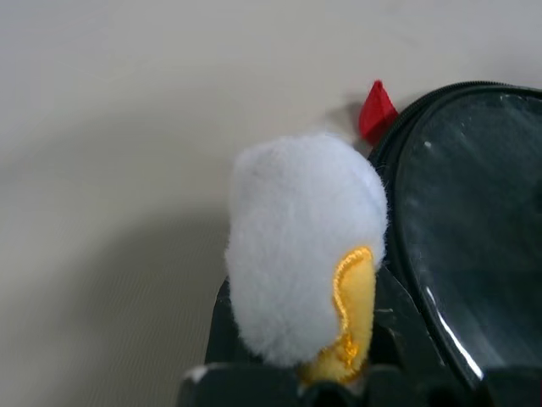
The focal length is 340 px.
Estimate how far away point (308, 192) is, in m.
0.058
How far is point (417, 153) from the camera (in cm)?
12.7
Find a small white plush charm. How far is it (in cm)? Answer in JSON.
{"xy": [306, 250], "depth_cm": 5.6}
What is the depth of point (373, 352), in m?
0.064
